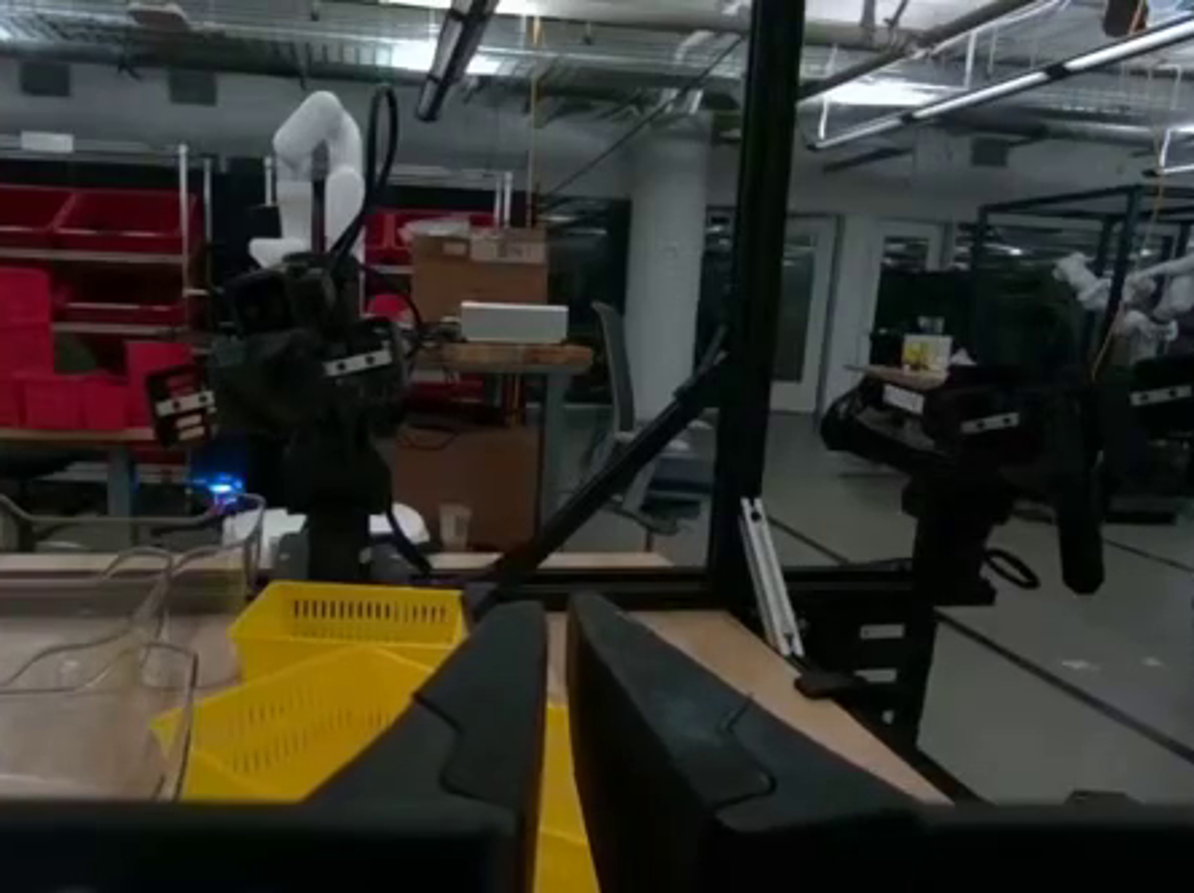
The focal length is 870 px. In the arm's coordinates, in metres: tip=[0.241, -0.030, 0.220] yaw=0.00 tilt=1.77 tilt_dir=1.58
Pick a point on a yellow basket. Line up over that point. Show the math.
Yellow basket: at (288, 725)
Spot straight below the gripper: below the image
Gap right in the image ≈ -0.119 m
Gap up in the image ≈ 0.357 m
Image right, in the arm's axes = (cos(yaw), sin(yaw)) = (cos(0.00), sin(0.00)) = (1.000, 0.000)
Image up, in the arm's axes = (-sin(yaw), cos(yaw)) = (0.000, 1.000)
Move = gap right × image right + gap up × image up = -0.119 × (1.000, 0.000) + 0.357 × (0.000, 1.000) = (-0.119, 0.357) m
Goal = tip + move = (0.241, -0.030) + (-0.119, 0.357) = (0.122, 0.327) m
Distance to move = √((-0.119)² + 0.357²) = 0.376 m
Lined up before the move (within 0.02 m)? 0.376 ≥ 0.02, so no
